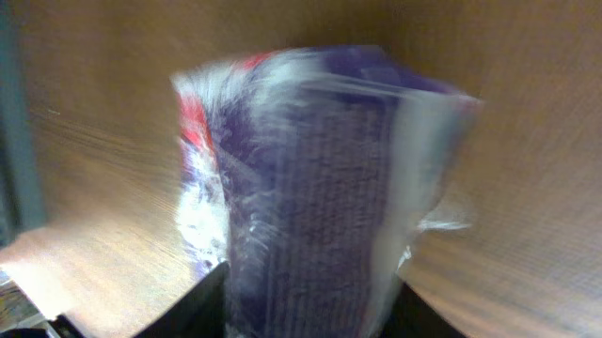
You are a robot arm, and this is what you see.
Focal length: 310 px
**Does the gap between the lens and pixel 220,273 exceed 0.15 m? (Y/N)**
N.

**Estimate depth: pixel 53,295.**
About 0.506 m.

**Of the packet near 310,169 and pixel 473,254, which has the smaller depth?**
The packet near 310,169.

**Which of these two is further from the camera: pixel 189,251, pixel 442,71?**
Pixel 189,251.

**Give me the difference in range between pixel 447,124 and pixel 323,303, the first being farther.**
About 0.057 m.

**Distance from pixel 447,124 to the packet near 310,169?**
About 0.078 m.

